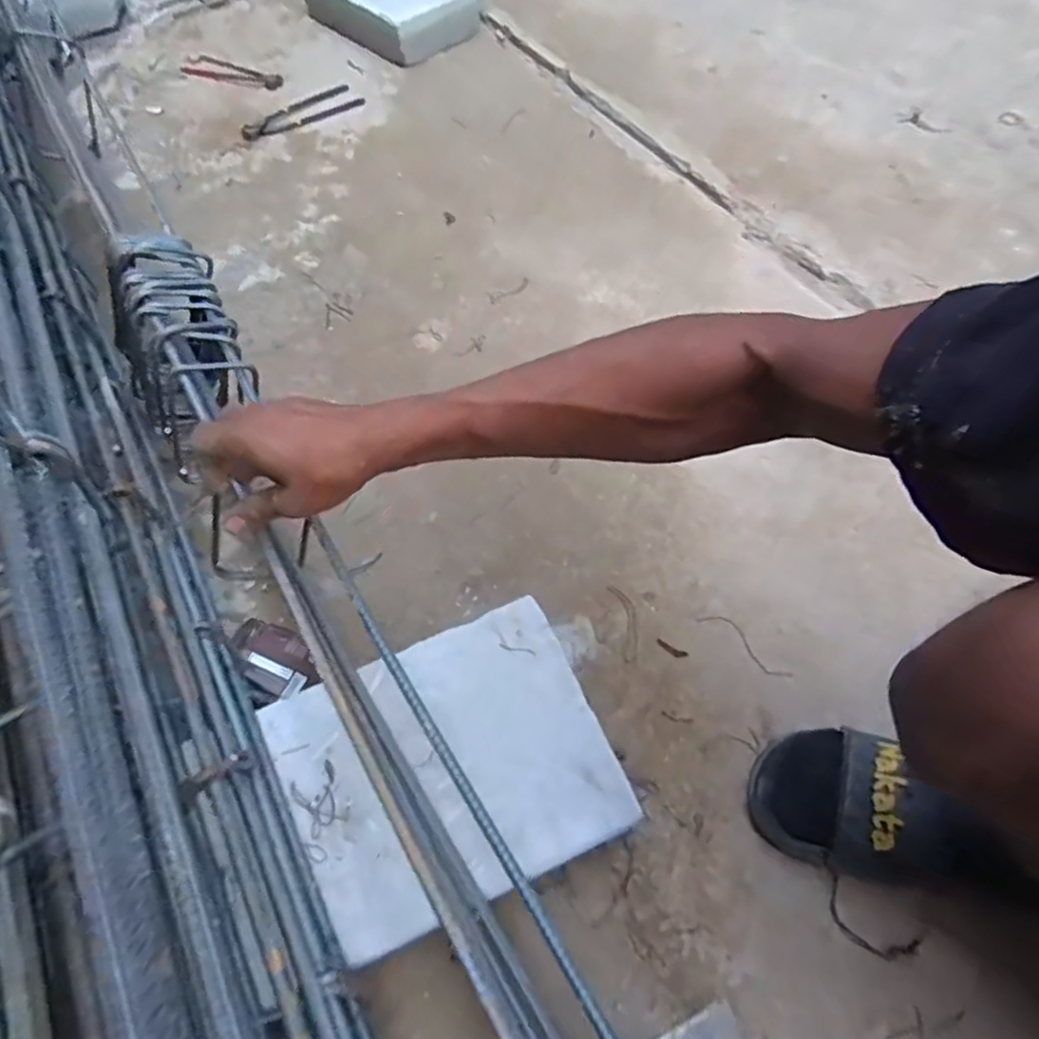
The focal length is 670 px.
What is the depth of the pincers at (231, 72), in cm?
121.9
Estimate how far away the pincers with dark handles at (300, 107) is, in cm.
114.0
